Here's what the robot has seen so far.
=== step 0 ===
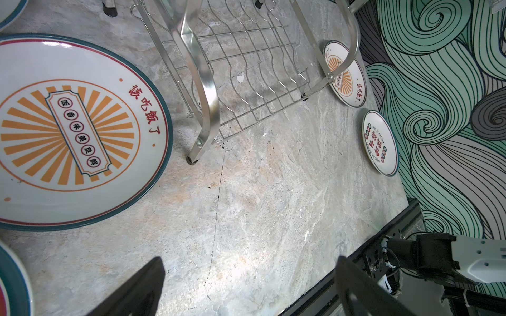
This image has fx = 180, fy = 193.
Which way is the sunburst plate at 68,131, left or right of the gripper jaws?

left

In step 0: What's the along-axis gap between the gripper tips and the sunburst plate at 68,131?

13.9 cm

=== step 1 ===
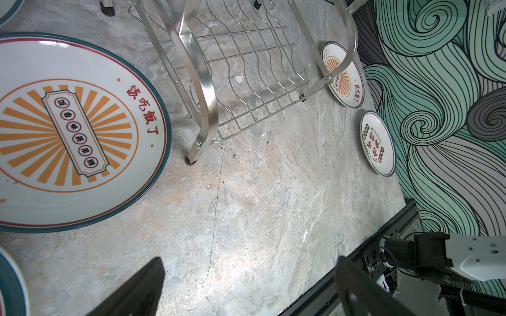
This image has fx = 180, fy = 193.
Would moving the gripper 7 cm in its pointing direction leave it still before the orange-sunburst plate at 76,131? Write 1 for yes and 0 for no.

1

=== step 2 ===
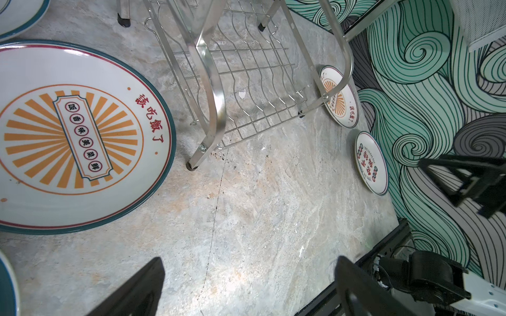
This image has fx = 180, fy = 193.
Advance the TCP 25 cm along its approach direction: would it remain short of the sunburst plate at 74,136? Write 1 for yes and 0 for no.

0

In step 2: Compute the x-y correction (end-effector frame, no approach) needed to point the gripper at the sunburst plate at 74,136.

left: 20.0 cm and up: 2.1 cm

